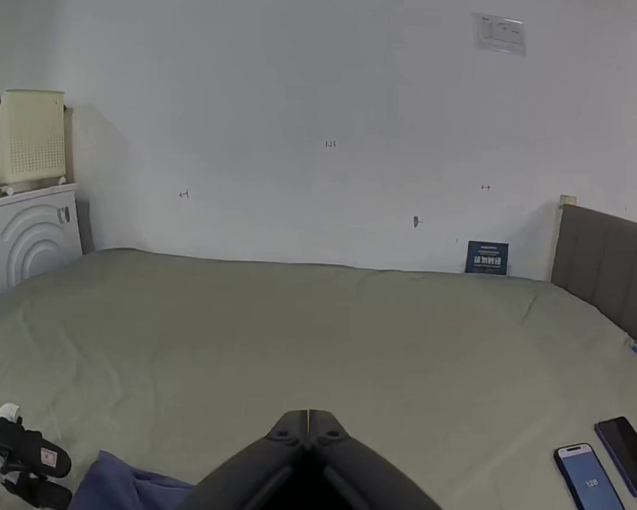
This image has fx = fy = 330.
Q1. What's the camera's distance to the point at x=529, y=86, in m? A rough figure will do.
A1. 1.03 meters

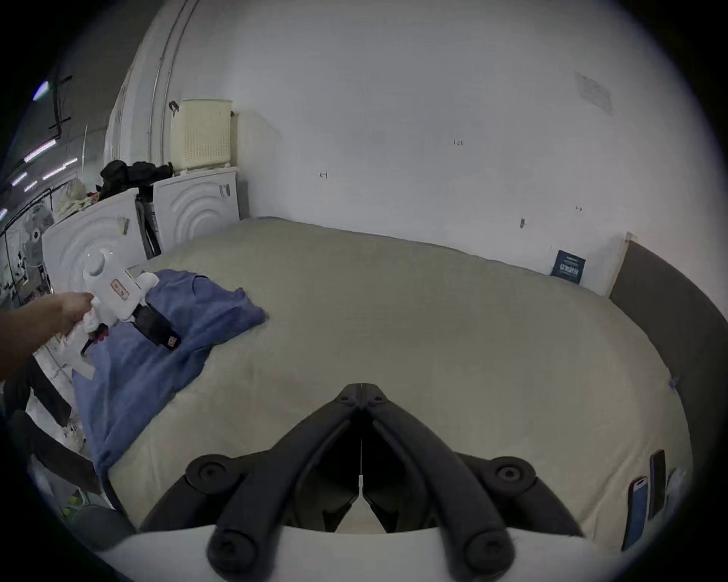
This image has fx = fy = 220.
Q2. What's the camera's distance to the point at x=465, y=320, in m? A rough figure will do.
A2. 0.42 meters

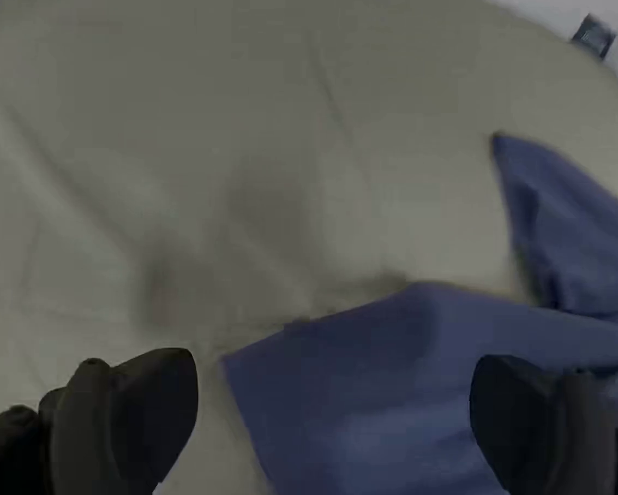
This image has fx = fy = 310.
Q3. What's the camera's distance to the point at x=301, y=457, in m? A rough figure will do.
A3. 0.12 meters

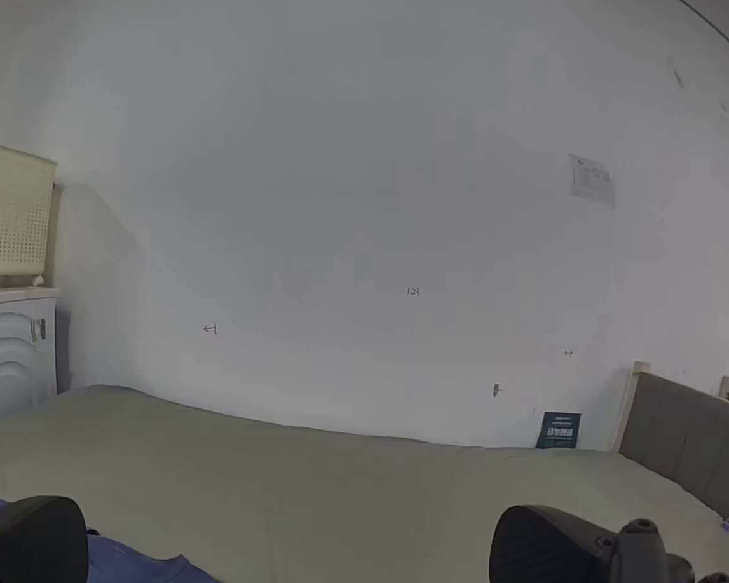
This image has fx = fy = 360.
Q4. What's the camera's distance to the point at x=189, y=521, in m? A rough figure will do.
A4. 0.48 meters

